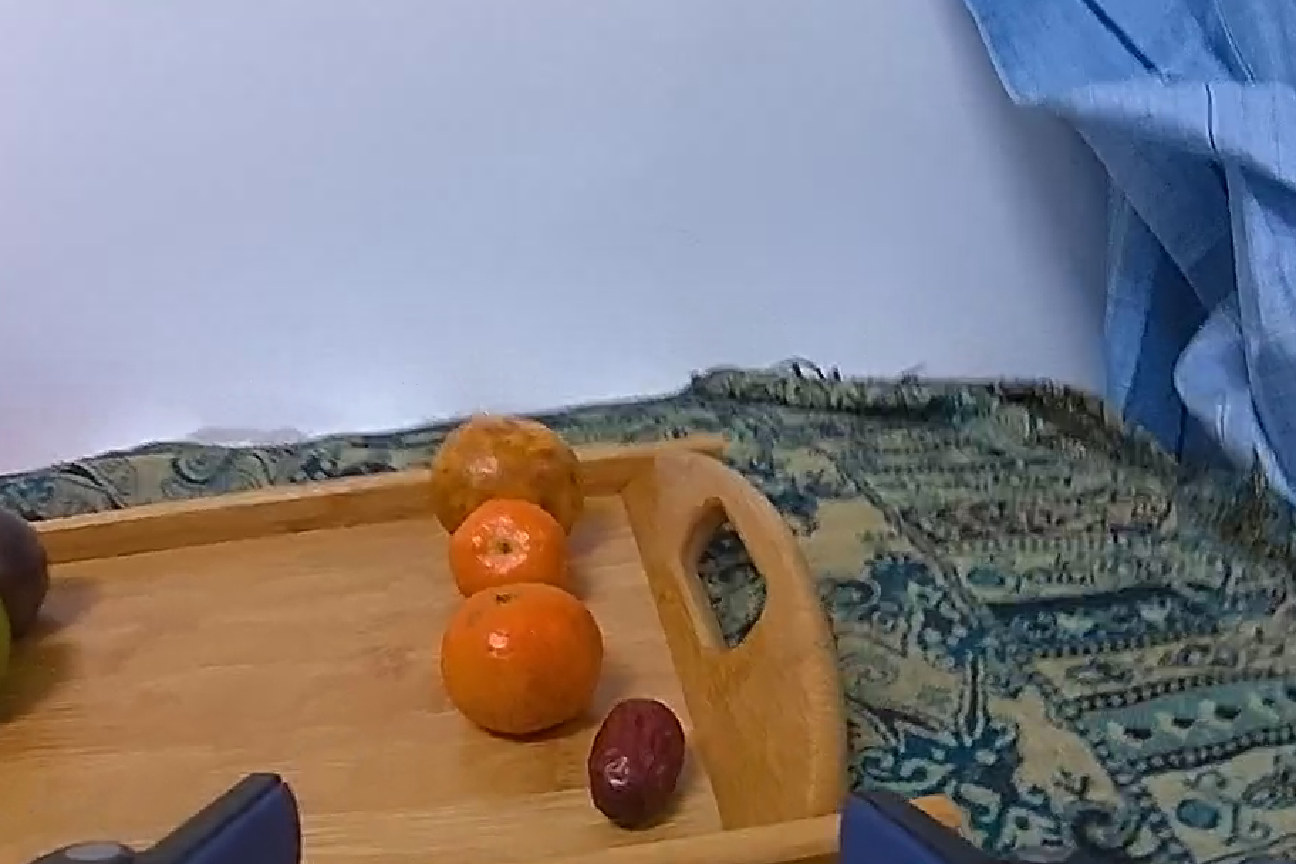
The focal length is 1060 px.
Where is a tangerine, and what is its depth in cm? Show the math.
Location: (517, 648)
Edge pixels: (441, 658), (601, 658)
Apparent size = 601 - 441 = 160 px
True size ≈ 4.1 cm
Distance from the camera = focal length × true size / apparent size = 1060 × 4.1 / 160 = 27.2 cm
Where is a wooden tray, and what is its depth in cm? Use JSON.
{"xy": [211, 641], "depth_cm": 33.5}
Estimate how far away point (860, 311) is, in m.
0.700
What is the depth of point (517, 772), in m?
0.254
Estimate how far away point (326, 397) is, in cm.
70.5
